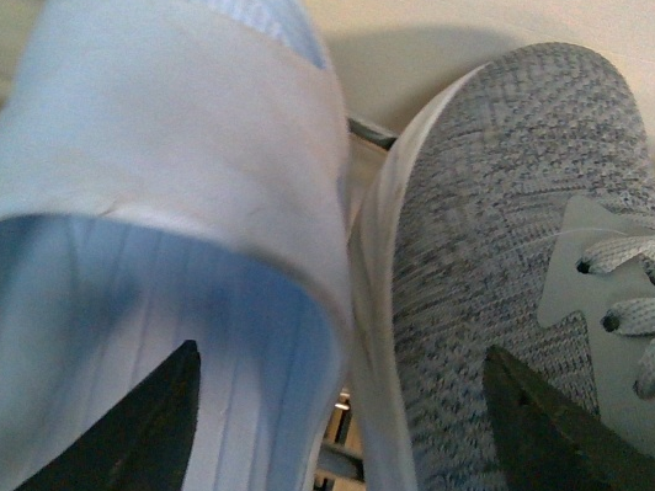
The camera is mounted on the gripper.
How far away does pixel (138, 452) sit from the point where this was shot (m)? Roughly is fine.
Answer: 0.07
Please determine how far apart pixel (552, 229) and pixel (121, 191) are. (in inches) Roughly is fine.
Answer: 4
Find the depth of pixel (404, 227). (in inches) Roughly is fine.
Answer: 6
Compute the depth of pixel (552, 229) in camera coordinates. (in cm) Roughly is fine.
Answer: 12
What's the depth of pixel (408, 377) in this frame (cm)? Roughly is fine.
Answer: 13
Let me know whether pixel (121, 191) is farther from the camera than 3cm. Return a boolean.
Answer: True
